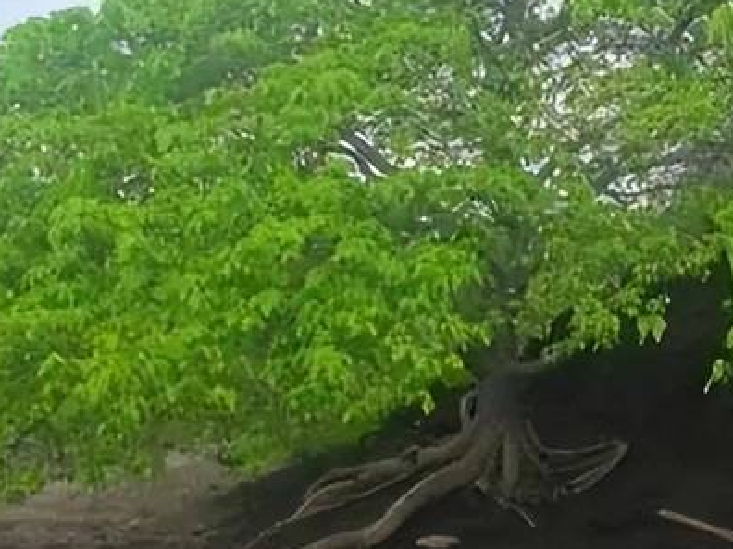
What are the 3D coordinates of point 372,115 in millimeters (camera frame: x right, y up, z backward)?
(47, 1159, -11143)

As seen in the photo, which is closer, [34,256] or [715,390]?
[34,256]

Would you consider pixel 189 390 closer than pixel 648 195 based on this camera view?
Yes

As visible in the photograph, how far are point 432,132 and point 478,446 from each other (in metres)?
4.03

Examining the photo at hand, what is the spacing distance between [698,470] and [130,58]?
6.53 m

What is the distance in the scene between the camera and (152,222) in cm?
1007

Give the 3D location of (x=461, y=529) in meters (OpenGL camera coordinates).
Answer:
(0.88, -2.34, -14.15)

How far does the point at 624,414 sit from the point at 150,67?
21.2 feet

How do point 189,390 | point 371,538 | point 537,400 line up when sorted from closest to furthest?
point 189,390 < point 371,538 < point 537,400

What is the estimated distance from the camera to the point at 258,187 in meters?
10.3

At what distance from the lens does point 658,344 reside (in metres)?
15.1

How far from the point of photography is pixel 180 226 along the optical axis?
10.0 m

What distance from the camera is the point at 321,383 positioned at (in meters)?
9.47

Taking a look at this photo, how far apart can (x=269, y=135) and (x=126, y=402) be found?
2244mm

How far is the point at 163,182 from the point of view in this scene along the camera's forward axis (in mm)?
10466

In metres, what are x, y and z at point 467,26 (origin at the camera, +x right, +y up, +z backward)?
(0.77, 1.89, -11.57)

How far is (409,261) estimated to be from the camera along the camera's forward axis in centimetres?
995

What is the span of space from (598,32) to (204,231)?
4144 mm

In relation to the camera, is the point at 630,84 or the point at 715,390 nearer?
the point at 630,84

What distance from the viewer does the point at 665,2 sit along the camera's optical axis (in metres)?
11.6

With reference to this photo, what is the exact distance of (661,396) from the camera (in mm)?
15514

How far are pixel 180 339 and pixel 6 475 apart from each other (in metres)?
2.68

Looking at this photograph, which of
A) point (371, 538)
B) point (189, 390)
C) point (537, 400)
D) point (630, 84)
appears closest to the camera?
point (189, 390)
